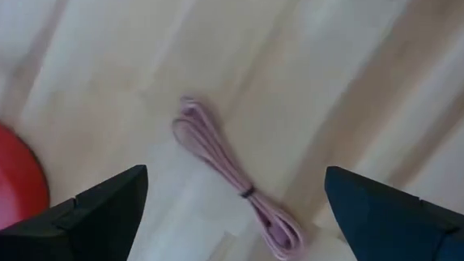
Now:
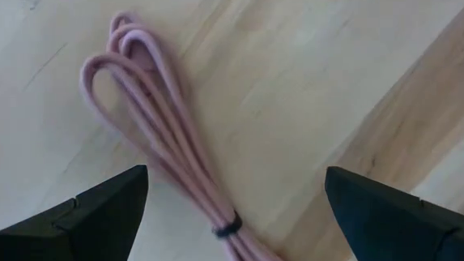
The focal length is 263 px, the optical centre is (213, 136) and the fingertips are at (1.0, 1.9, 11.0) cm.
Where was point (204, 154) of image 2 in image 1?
[231, 156]
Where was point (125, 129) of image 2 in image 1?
[191, 149]
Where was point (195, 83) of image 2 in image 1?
[223, 121]
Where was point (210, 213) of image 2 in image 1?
[237, 186]
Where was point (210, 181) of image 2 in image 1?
[236, 171]
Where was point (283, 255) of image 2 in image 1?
[284, 208]
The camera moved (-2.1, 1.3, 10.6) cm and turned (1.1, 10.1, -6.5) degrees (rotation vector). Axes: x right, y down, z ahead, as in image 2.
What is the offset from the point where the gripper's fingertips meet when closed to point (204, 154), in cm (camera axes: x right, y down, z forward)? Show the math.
Match in image 1: (231, 156)
Lens distortion: small, but the parallax is too slight for a reliable depth
Depth by eye ~ 11.4 cm
Right of the camera = (x - centre x) * depth / focal length = (204 - 213) * 11.4 / 263 = -0.4 cm
Down from the camera = (y - centre y) * depth / focal length = (154 - 136) * 11.4 / 263 = 0.8 cm
From the fingertips = (right, down, depth) - fingertips = (-0.4, 0.8, 11.4) - (1.0, 1.9, 11.0) = (-1.4, -1.1, 0.4) cm
Between the fingers? maybe
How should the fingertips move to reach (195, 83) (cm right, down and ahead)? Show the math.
Match in image 1: (223, 121)
Lens distortion: small
Without the rotation = (223, 121) rotated by (-1.1, -10.1, 6.5) degrees = (178, 125)
Disparity in y = 125 - 83 = 42 px
Pixels from centre = 125 - 136 = -11 px
Depth = (focal length * move down - pixels from centre * move ahead) / disparity = (263 * 1.3 - (-11) * 10.6) / 42 = (341.9 - (-116.6)) / 42 = 458.5 / 42 = 10.9 cm
Right of the camera = (x - centre x) * depth / focal length = (195 - 213) * 10.9 / 263 = -0.7 cm
Down from the camera = (y - centre y) * depth / focal length = (83 - 136) * 10.9 / 263 = -2.2 cm
From the fingertips = (right, down, depth) - fingertips = (-0.7, -2.2, 10.9) - (1.0, 1.9, 11.0) = (-1.7, -4.1, -0.1) cm
Between the fingers? no
